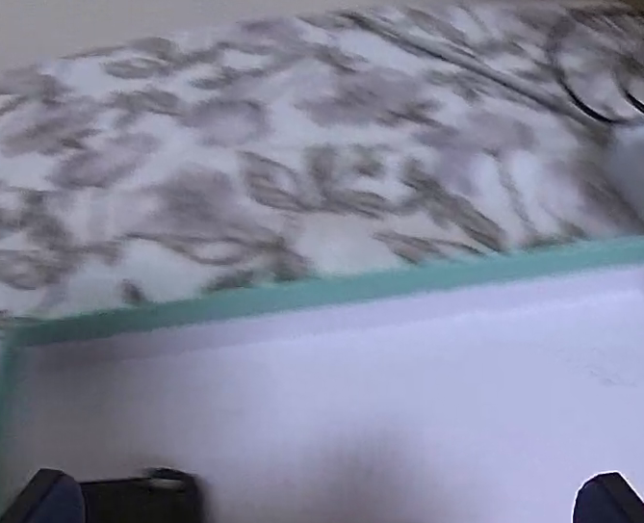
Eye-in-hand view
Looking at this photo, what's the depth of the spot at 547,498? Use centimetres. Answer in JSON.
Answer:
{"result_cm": 18.4}
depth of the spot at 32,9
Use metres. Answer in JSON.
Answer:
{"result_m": 0.433}
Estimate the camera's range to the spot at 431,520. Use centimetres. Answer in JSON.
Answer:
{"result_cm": 18.5}
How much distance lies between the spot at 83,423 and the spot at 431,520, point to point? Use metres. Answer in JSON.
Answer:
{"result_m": 0.142}
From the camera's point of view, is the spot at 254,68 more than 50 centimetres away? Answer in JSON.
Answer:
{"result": false}
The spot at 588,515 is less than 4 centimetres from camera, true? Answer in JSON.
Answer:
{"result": false}
